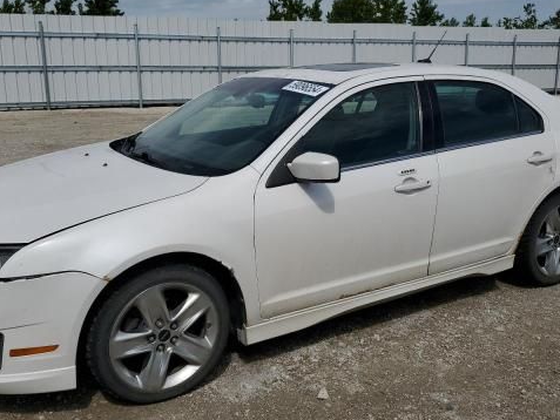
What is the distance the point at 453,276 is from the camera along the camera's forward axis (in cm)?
393

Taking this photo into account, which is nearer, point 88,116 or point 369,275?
point 369,275

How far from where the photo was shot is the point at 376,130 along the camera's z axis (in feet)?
11.6

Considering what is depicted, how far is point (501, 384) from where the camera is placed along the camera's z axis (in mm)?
3200

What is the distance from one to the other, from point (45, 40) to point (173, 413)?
58.3 ft

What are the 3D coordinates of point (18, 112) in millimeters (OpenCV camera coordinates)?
(-7759, -2907, 17959)

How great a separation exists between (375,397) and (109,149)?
2.21 m

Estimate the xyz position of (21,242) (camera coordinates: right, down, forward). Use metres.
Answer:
(-1.09, 0.14, 2.57)

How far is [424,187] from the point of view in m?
3.57

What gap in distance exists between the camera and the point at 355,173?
3363 millimetres

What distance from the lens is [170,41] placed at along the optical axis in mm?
19934

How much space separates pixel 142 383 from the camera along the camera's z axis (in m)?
2.88

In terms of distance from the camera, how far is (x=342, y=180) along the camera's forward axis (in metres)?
3.30

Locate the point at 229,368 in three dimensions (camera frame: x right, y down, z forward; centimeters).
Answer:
(-27, 86, 331)

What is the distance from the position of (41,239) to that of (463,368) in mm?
2273

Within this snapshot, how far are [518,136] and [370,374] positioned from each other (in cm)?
192

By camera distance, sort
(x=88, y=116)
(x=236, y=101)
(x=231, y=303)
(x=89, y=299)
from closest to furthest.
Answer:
1. (x=89, y=299)
2. (x=231, y=303)
3. (x=236, y=101)
4. (x=88, y=116)

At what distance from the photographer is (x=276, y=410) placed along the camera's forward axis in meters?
2.94

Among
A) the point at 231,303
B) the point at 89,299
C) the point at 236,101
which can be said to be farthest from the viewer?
the point at 236,101

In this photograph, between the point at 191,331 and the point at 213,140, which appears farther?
the point at 213,140

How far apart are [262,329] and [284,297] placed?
20 cm

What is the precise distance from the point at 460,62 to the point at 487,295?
2227cm

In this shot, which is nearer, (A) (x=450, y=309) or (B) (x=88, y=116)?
(A) (x=450, y=309)
